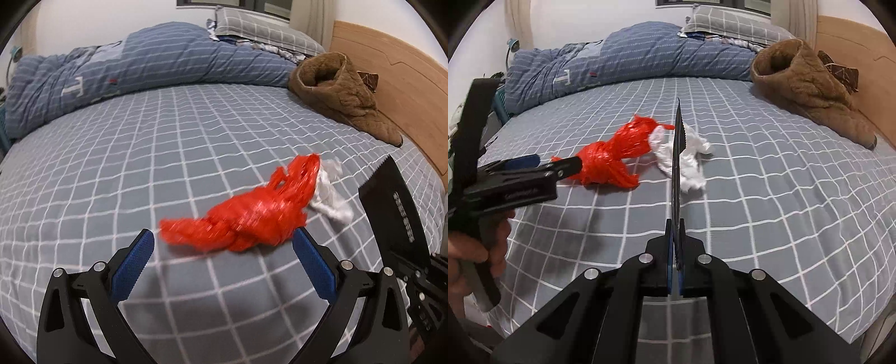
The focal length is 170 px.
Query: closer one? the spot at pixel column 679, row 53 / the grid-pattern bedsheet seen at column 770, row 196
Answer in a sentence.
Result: That would be the grid-pattern bedsheet seen at column 770, row 196.
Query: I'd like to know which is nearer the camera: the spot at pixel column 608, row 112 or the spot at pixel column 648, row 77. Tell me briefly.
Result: The spot at pixel column 608, row 112, I think.
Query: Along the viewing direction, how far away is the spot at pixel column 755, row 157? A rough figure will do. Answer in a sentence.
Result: The depth is 255 millimetres.
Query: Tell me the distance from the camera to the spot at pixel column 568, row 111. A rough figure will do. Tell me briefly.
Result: Roughly 513 millimetres.
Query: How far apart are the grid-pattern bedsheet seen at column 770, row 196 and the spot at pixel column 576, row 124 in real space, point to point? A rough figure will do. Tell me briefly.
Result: Straight line: 487 millimetres.
